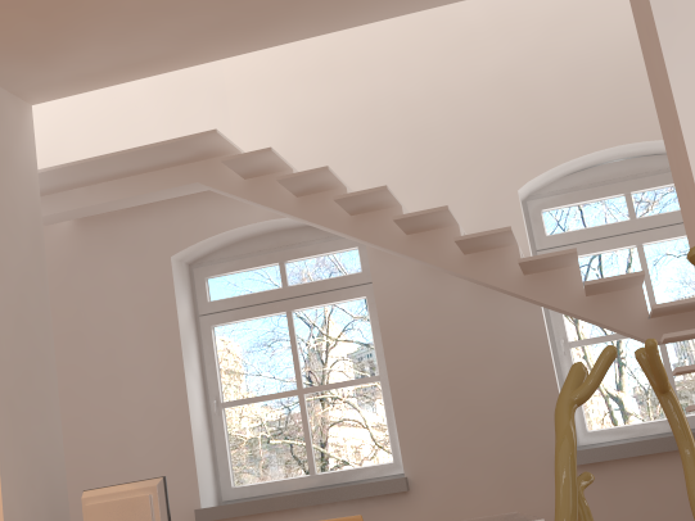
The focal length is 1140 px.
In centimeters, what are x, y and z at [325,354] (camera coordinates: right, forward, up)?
(-18, 933, -76)

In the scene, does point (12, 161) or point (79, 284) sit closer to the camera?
point (12, 161)

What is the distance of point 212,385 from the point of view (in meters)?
7.64

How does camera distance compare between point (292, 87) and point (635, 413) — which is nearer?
point (292, 87)

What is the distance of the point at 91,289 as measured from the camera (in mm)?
7577

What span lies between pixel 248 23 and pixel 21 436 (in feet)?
7.89

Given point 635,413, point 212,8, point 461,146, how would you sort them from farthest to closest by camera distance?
point 635,413 → point 461,146 → point 212,8

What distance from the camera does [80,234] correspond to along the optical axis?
7661mm

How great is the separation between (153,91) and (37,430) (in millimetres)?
2744

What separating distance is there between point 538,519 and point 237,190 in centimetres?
280

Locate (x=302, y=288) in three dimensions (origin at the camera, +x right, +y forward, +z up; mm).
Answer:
(-301, 7609, -182)

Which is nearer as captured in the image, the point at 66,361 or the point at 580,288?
the point at 580,288

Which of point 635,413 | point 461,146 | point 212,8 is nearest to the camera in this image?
point 212,8

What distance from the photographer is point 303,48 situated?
7.52 metres

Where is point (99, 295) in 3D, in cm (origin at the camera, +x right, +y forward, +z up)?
(-165, 756, -23)

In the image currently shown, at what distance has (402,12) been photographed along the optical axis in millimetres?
6063

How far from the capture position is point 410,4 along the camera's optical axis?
598cm

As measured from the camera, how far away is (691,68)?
3011mm

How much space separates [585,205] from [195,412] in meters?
3.58

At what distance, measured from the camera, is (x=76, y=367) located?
24.7 feet

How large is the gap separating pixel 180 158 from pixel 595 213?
3751 mm

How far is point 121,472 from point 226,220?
176cm

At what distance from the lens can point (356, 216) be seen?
21.5 feet
